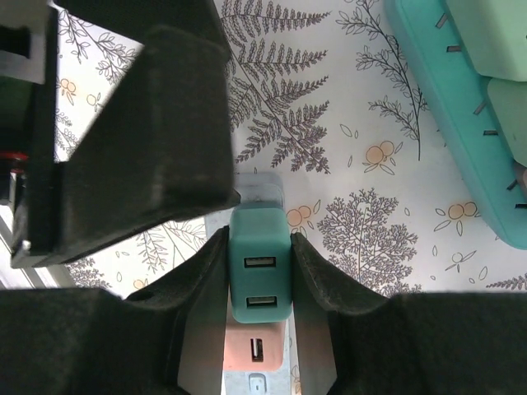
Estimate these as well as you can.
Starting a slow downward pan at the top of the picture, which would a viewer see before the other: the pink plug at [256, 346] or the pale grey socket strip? the pale grey socket strip
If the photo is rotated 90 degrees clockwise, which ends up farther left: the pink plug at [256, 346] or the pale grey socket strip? the pink plug
